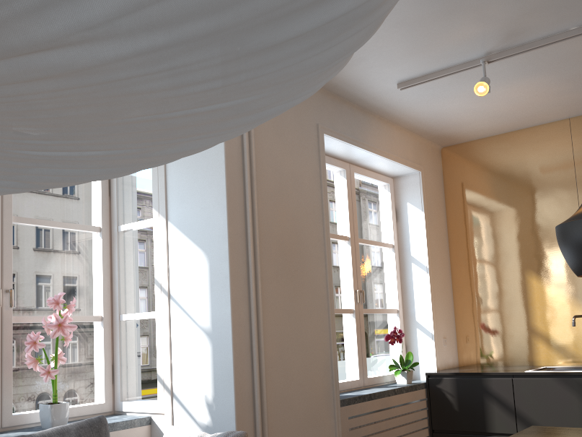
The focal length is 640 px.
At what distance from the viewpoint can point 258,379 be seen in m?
3.22

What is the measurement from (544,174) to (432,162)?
2.92ft

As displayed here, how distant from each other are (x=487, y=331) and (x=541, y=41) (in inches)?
98.3

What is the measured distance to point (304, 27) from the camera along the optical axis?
2.01 ft

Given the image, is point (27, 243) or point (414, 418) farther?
point (27, 243)

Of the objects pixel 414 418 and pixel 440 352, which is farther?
pixel 440 352

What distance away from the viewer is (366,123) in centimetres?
465

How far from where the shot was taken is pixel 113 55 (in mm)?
546

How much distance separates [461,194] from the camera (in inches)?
218

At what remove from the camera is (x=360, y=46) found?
31.1 inches

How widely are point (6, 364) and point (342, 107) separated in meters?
2.65

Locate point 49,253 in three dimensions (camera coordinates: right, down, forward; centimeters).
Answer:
(-1918, 280, 4997)

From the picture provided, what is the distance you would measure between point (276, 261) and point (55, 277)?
164 feet

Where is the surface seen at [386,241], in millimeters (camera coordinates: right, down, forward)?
(3904, 959, 26320)

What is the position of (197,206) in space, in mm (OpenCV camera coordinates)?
(-504, -61, 3422)

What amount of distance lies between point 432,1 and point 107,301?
7.90 feet

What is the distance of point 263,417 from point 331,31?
285 centimetres

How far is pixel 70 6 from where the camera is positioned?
18.7 inches

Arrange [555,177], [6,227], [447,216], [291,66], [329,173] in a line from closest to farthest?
[291,66]
[6,227]
[555,177]
[447,216]
[329,173]

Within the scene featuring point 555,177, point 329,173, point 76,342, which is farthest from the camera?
point 329,173

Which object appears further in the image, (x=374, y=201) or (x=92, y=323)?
(x=374, y=201)

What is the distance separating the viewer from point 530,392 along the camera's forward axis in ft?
14.2

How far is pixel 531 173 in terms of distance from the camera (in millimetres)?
5219
